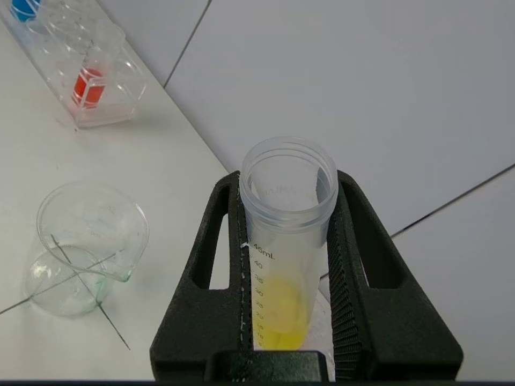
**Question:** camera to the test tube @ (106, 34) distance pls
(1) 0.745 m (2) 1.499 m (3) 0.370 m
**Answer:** 3

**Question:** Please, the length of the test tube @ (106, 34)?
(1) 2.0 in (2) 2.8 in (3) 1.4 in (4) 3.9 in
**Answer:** 4

